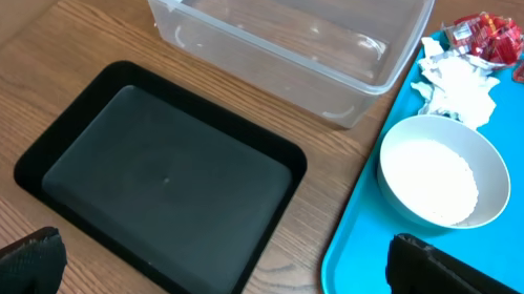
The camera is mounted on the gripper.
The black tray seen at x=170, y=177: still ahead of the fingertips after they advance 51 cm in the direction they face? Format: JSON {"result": false}
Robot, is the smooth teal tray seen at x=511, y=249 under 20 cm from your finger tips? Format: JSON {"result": false}
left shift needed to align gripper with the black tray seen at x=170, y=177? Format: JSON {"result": true}
